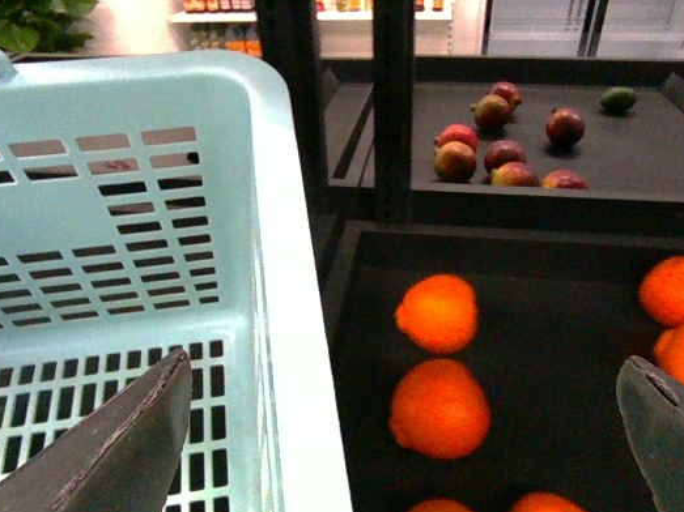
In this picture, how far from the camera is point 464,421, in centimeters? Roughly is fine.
It's about 45 centimeters away.
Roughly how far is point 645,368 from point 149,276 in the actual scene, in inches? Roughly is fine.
Best guess: 12 inches.
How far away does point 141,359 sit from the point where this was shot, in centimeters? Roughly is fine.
Around 34 centimeters.
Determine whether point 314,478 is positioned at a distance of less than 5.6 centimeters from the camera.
Nope
